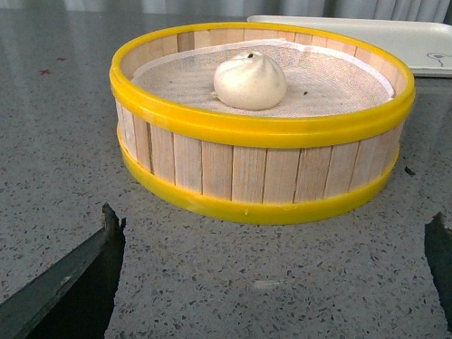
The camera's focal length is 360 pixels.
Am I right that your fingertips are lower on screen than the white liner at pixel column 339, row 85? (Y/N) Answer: Y
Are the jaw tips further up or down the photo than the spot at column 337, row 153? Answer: down
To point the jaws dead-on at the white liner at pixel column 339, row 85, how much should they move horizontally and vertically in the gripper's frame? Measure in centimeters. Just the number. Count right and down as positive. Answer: [8.3, 3.7]
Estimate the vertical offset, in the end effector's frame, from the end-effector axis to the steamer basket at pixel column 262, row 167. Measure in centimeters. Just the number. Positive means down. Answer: 3.0
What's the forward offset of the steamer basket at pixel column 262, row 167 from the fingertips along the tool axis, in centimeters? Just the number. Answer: 8.6
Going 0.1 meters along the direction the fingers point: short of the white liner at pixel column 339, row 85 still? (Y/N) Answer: Y
